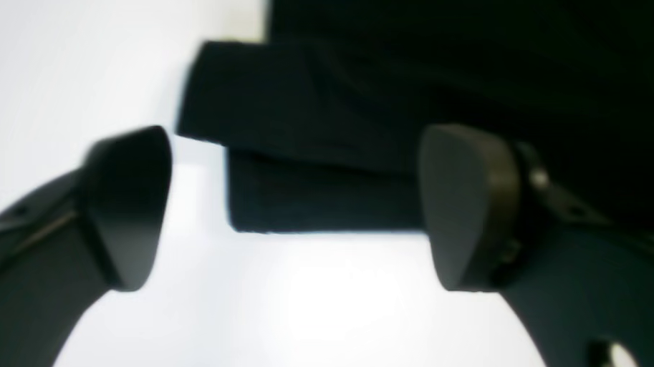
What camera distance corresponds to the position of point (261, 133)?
0.654 feet

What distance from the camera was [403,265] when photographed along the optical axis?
0.612 ft

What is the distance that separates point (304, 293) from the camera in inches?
7.30

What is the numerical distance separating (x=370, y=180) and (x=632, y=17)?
179 millimetres

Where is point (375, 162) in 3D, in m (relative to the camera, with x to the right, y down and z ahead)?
(0.024, -0.011, 0.198)

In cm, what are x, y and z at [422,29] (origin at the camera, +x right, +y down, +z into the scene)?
(5.4, -8.9, 22.5)

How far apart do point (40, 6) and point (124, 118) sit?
102 millimetres

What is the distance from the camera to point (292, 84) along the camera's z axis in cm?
20.8

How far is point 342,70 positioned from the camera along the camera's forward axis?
0.684ft

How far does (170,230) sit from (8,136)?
11.4cm

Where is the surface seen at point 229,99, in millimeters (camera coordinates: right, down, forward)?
(-52, -45, 205)

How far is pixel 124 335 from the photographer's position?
18.2 centimetres

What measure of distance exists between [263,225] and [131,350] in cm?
8.4

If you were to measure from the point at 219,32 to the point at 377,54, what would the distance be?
0.09 meters

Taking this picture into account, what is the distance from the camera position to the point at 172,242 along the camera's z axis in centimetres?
19.3

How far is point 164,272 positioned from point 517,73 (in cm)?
21.2

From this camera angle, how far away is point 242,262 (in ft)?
0.62

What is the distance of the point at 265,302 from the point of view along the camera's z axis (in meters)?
0.18
